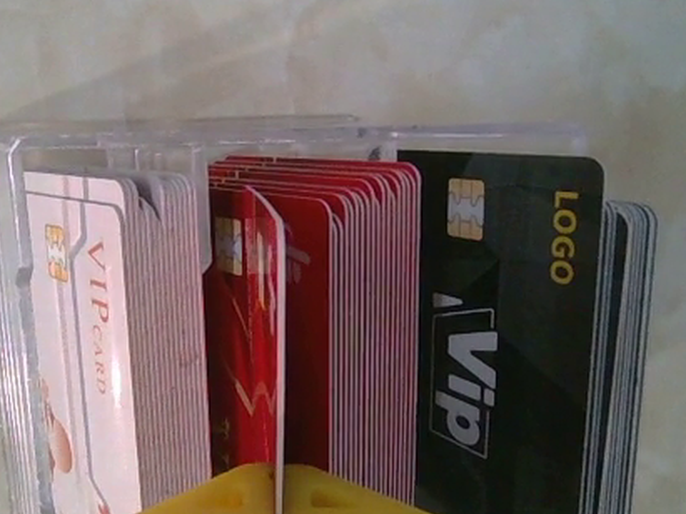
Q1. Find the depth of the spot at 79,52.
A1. Approximately 15.0 cm

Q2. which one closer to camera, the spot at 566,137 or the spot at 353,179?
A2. The spot at 353,179

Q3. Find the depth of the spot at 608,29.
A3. Approximately 18.8 cm

